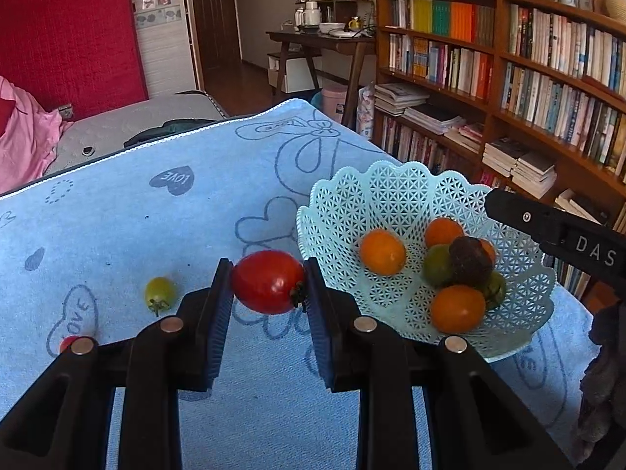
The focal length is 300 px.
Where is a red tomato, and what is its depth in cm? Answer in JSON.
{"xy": [269, 282], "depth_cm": 10.7}
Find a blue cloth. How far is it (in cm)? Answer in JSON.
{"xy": [124, 220], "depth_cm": 33.2}
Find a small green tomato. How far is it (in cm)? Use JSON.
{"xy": [159, 292], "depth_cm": 22.1}
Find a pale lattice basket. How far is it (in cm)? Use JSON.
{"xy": [370, 190], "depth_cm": 28.2}
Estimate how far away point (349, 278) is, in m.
0.228
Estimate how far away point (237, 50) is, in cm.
509.3
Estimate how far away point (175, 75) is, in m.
3.059
